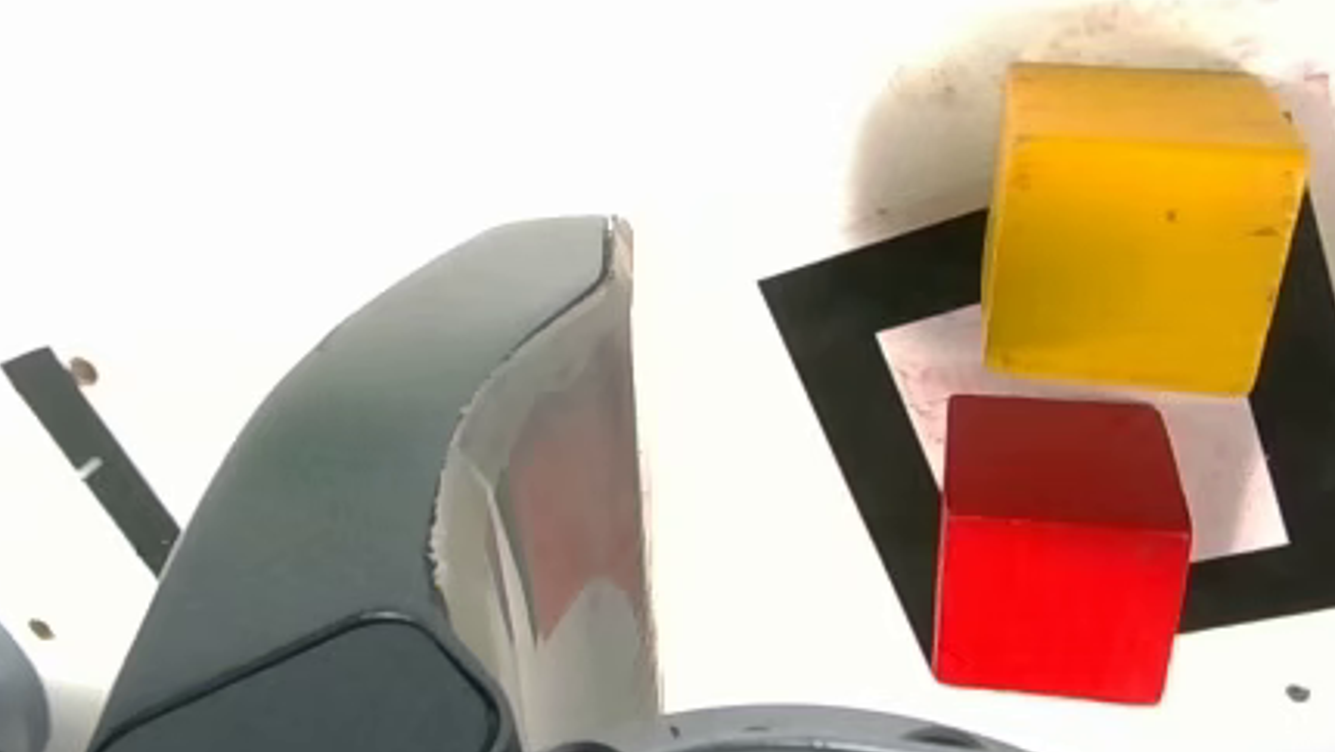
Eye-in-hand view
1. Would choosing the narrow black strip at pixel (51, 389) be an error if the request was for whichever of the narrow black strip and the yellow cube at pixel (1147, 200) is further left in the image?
no
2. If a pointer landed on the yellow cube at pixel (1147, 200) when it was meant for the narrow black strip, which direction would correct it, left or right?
left
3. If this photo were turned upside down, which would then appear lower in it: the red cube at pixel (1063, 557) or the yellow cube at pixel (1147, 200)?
the yellow cube
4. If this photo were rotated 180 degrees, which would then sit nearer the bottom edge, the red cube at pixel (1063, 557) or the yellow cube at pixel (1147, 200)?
the yellow cube
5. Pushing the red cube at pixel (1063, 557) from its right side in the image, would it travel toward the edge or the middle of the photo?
the middle
